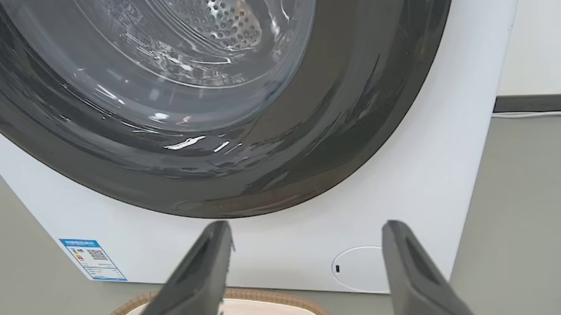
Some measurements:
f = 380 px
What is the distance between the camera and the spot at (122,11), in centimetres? About 36.4 centimetres
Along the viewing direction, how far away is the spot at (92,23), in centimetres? About 37.5 centimetres
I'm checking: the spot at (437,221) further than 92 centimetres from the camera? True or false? False
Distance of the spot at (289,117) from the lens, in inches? About 13.5 inches
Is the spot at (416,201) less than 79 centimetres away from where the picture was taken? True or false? True
